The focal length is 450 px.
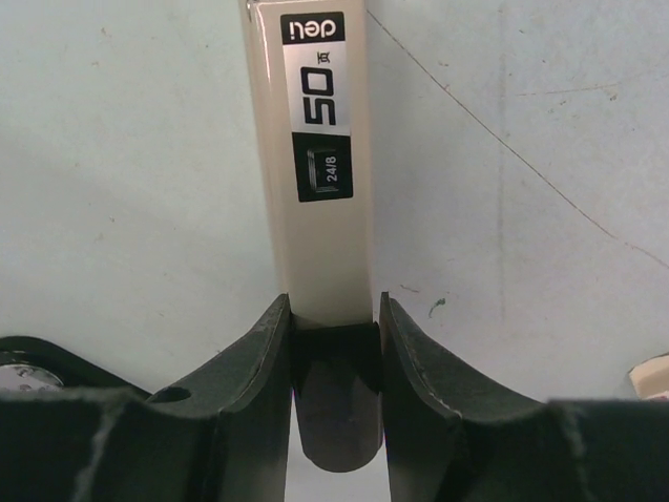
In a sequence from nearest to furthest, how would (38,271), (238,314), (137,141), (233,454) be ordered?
(233,454)
(137,141)
(38,271)
(238,314)

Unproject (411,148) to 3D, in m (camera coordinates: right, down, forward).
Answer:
(0.025, -0.034, 0.149)

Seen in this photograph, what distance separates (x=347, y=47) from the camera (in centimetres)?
9.4

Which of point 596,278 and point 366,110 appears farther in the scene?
point 596,278

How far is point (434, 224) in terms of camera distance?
6.68 inches

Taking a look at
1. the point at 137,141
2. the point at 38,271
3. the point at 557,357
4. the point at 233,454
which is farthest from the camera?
the point at 557,357

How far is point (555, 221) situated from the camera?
176mm

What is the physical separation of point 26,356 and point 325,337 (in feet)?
0.43

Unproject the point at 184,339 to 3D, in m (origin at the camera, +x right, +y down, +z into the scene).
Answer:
(-0.063, 0.037, 0.191)

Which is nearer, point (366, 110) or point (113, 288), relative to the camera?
point (366, 110)

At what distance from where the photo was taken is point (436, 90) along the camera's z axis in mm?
138

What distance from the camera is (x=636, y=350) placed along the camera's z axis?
241mm

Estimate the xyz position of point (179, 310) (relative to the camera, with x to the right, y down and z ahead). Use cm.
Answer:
(-6.2, 2.4, 18.1)

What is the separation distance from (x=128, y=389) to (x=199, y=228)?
0.10 meters

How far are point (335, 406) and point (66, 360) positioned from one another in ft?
0.40

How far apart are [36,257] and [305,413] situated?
10.7 centimetres

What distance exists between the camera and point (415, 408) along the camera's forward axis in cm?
6.6

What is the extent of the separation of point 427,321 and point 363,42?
138 millimetres

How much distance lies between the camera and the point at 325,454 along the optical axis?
141 mm

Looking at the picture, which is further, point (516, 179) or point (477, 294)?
point (477, 294)

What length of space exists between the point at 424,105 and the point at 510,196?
52 mm

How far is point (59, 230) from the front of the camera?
152 mm

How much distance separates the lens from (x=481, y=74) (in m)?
0.14
